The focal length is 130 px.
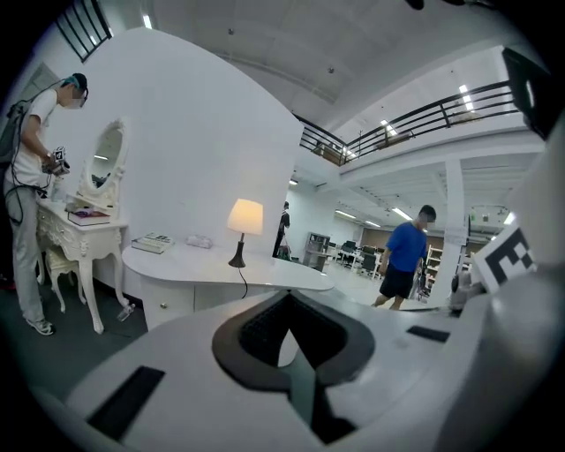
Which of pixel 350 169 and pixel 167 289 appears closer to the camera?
pixel 167 289

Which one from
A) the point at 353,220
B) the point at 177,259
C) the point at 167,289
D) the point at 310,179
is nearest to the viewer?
the point at 167,289

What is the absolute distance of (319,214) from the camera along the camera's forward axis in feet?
14.49

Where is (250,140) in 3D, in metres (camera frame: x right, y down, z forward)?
(-0.285, -0.711, 0.986)

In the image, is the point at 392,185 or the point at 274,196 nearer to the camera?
the point at 274,196

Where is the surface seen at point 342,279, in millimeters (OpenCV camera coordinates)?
(1787, 1672, 3788)

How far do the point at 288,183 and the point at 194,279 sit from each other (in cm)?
98.3

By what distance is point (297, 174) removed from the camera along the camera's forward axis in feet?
11.98

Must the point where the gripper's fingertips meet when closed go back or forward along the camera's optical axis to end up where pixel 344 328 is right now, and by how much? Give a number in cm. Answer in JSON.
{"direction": "back", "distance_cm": 5.9}

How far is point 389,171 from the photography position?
1.92 m

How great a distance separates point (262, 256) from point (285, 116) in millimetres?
1324

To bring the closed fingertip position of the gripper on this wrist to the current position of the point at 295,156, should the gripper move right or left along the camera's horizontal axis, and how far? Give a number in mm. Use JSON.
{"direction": "right", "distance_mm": 91}

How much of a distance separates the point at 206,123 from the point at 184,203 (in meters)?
0.69

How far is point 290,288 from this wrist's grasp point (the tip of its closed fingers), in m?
0.56

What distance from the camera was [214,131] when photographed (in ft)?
2.89

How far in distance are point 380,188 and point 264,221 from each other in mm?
3617

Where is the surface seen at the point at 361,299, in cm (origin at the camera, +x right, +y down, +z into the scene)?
(177.4, 171.0, 259.3)

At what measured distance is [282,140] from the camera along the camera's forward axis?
108.4 centimetres

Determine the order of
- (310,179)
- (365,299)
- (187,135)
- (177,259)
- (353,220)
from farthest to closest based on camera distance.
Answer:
(353,220) > (310,179) > (365,299) > (187,135) > (177,259)

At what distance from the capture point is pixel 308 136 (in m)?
3.07

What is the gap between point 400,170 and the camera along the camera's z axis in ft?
5.77

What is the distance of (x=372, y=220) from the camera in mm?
4881

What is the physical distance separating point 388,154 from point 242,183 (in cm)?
254.9

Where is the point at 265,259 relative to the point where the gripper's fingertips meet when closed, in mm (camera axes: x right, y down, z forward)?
(-151, 202, 857)

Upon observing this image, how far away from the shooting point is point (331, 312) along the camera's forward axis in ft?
0.22

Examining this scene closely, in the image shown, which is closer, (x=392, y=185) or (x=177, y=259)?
(x=177, y=259)

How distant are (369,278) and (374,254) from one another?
0.94 m
